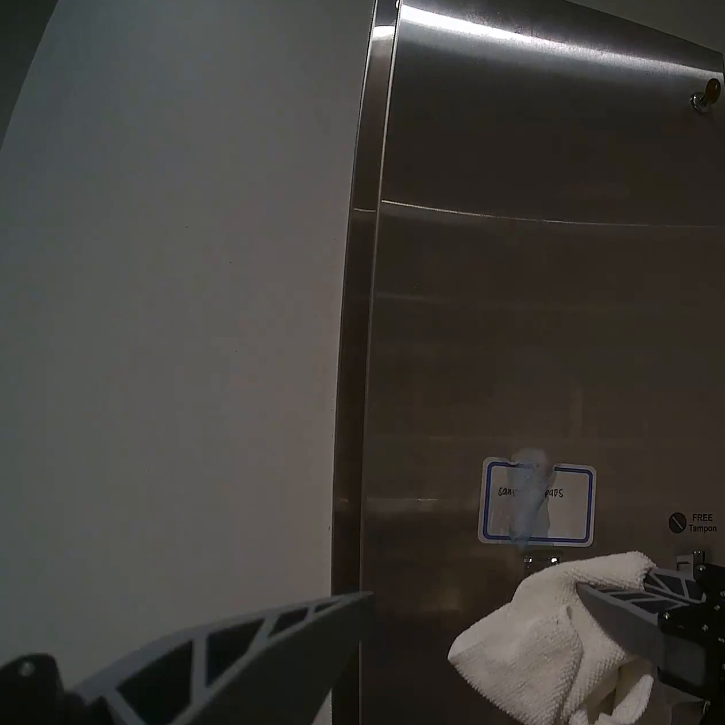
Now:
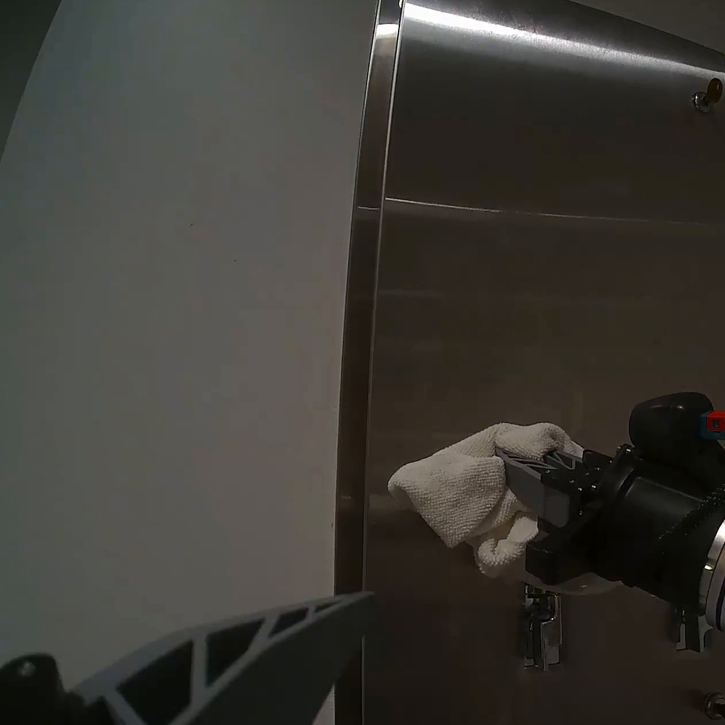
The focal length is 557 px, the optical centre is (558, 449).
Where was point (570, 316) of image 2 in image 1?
[567, 319]
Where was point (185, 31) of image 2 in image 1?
[182, 34]
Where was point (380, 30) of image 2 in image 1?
[377, 32]
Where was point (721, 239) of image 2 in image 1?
[719, 241]
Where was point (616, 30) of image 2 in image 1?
[613, 31]
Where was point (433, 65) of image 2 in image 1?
[428, 67]
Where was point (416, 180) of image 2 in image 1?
[413, 183]
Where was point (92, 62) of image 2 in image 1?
[88, 65]
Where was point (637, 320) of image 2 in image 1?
[635, 322]
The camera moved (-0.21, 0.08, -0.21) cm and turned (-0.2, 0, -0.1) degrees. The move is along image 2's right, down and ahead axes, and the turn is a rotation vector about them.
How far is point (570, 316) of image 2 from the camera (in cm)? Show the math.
In image 1: (567, 319)
Lens distortion: small
Without the rotation = (567, 319) rotated by (0.2, 0, 0.1) degrees = (567, 317)
Disparity in x = 567 − 570 = -3 px, too small to triangulate
Depth by eye ≈ 42.1 cm
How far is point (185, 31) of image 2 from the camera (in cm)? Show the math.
In image 1: (182, 34)
Lens distortion: too large to triangulate
Depth by eye ≈ 38.9 cm
